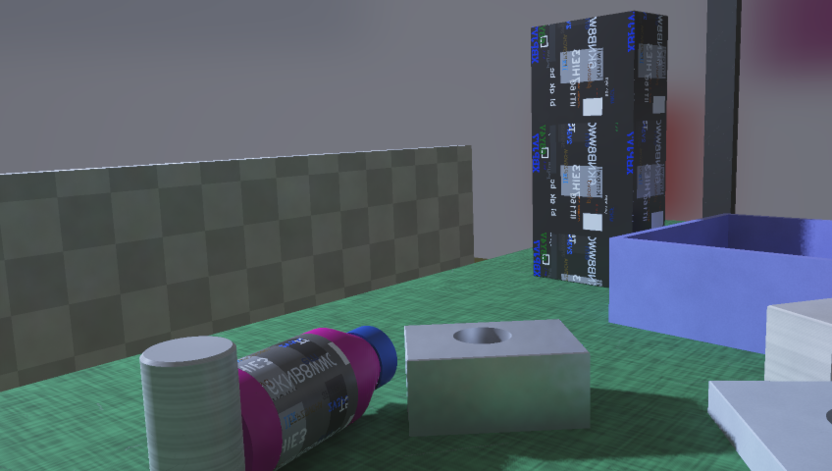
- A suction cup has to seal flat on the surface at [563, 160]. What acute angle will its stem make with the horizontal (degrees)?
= 0
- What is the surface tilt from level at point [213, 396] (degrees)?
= 90
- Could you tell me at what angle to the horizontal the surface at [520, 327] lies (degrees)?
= 0
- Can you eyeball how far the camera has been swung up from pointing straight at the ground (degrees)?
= 82
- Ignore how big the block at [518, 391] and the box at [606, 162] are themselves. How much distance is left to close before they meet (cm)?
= 21.6
